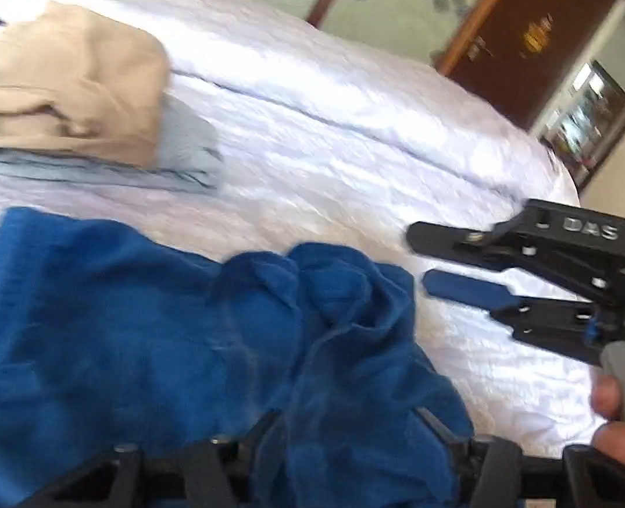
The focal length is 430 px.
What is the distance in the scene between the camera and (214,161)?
1.250 feet

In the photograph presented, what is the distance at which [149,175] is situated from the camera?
0.36m

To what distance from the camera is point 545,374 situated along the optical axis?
40.6 centimetres

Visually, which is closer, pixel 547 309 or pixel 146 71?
pixel 547 309

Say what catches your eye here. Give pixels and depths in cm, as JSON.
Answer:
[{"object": "folded grey garment", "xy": [179, 156], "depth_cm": 36.6}, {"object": "blue pants", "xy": [155, 337], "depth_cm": 20.8}, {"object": "white bedspread", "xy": [342, 150], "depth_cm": 67.3}]

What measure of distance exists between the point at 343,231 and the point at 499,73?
226.8 centimetres

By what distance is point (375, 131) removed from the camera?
2.586 ft

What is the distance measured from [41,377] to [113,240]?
0.09 m

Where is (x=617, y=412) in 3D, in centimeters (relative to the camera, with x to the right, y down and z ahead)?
(12.6, 6.2, 13.8)

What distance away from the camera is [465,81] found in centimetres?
215.4

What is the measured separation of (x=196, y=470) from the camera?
3.14 inches

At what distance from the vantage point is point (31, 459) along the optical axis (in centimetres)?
12.8

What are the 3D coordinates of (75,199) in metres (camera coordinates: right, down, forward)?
(-0.185, -0.048, 0.302)

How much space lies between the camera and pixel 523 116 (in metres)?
2.49

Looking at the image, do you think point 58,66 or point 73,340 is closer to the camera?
point 73,340

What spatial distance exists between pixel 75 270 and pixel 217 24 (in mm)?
752

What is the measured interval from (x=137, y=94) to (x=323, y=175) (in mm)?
278

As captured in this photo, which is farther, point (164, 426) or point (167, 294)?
point (167, 294)
